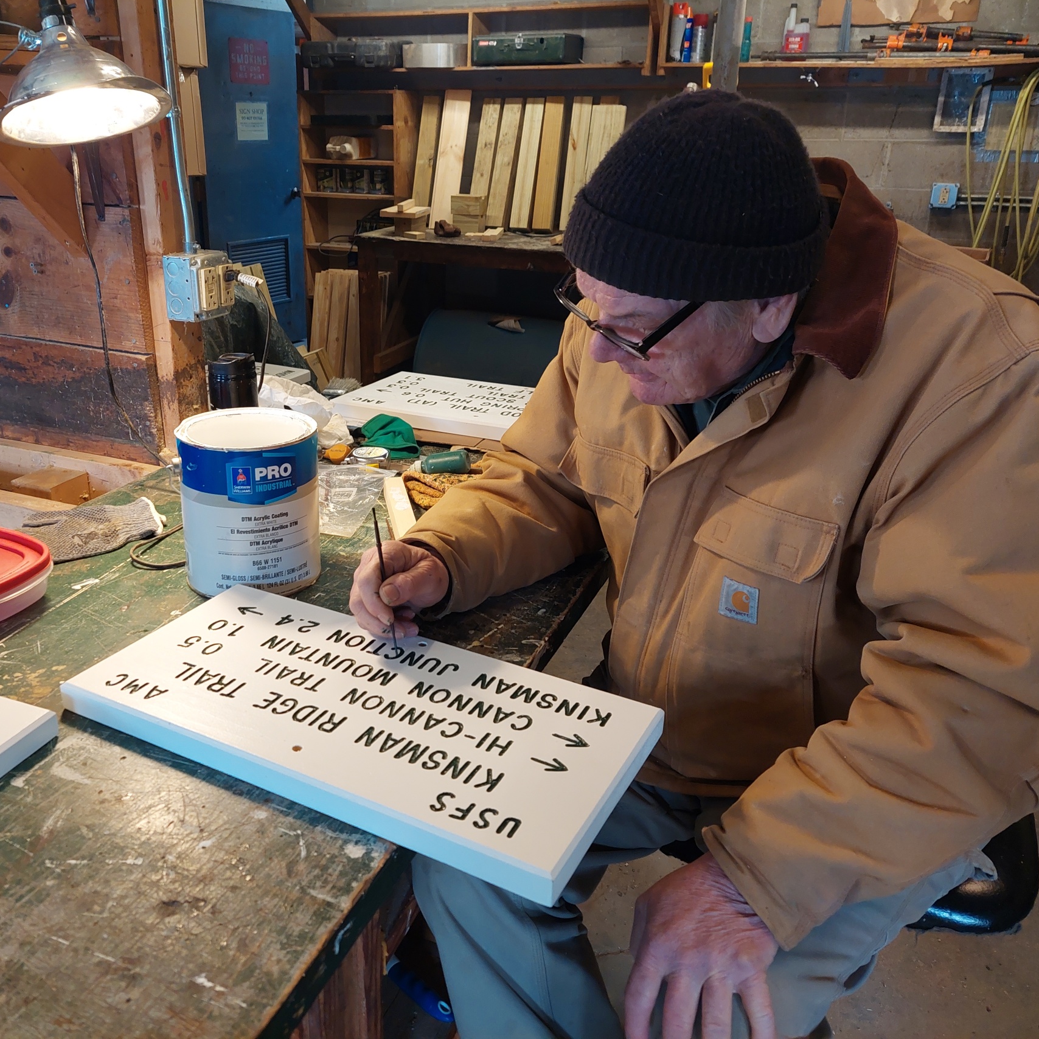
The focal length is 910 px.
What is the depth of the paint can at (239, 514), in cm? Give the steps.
Endpoints: (249, 407), (249, 586)
Physical span ≈ 21.2 cm
Span in pixels = 586 - 407 = 179 px
Depth = focal length × physical span / span in pixels = 910 × 21.2 / 179 = 107.8 cm
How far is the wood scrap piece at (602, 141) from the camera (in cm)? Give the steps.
Endpoints: (599, 104), (588, 180)
Physical span ≈ 42.2 cm
Span in pixels = √((599 - 588)² + (180 - 104)²) = 77 px
Depth = focal length × physical span / span in pixels = 910 × 42.2 / 77 = 498.7 cm
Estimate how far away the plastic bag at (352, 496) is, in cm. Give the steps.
Endpoints: (318, 473), (394, 473)
Physical span ≈ 12.2 cm
Span in pixels = 394 - 318 = 76 px
Depth = focal length × physical span / span in pixels = 910 × 12.2 / 76 = 146.1 cm
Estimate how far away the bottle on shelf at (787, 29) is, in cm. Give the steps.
Endpoints: (794, 2), (785, 52)
Physical span ≈ 24.8 cm
Span in pixels = √((794 - 785)² + (52 - 2)²) = 51 px
Depth = focal length × physical span / span in pixels = 910 × 24.8 / 51 = 442.5 cm
